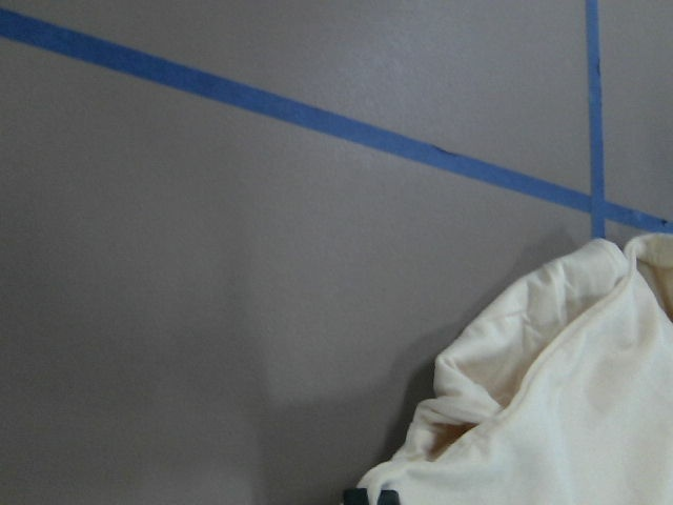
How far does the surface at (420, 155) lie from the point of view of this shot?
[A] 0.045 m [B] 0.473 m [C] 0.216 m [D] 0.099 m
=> C
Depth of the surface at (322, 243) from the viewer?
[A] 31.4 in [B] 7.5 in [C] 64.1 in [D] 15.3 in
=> B
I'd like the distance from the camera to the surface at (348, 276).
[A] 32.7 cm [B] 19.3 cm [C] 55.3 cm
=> B
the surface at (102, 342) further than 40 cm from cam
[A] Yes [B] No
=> B
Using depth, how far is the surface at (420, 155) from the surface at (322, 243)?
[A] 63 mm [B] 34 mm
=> A
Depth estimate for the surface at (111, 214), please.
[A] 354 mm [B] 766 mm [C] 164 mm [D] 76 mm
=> C
